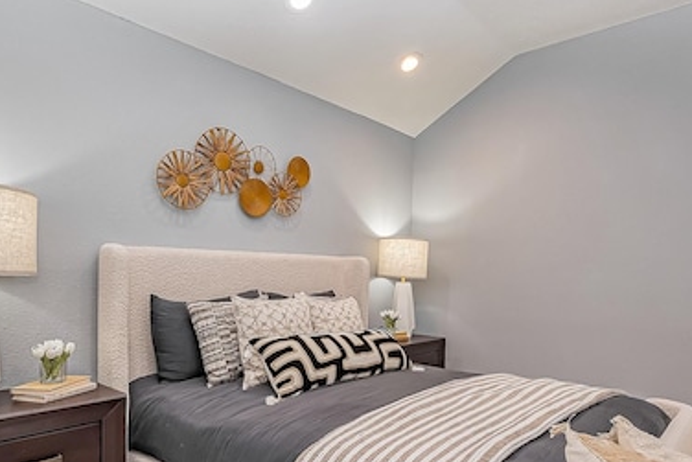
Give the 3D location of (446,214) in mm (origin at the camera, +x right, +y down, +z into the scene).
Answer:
(832, -135, 4235)

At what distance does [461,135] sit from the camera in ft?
13.7

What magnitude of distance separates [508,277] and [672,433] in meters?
2.05

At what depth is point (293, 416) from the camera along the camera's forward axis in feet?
6.16

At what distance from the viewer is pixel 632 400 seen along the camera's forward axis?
6.90 feet

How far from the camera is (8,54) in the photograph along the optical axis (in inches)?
89.6

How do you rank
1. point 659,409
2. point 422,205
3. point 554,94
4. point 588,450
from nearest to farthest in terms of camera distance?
1. point 588,450
2. point 659,409
3. point 554,94
4. point 422,205

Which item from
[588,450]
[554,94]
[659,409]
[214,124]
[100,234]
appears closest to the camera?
[588,450]

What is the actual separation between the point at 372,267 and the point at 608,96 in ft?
6.90

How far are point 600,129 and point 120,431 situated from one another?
3275 mm

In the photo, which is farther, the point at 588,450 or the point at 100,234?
the point at 100,234

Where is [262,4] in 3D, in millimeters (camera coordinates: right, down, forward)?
(-436, -1197, 2794)

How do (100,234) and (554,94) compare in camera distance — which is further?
(554,94)

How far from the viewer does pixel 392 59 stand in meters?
3.54

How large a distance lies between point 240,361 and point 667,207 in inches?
106

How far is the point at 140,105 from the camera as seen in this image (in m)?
2.72

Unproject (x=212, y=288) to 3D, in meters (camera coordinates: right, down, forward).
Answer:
(-0.72, 0.31, 2.86)

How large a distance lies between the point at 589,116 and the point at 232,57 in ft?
7.76

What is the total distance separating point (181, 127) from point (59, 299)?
3.50 ft

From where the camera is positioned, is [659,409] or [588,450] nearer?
[588,450]

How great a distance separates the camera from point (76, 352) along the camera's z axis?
2464 mm

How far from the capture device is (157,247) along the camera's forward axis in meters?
2.75

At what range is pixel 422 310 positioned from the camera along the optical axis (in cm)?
434
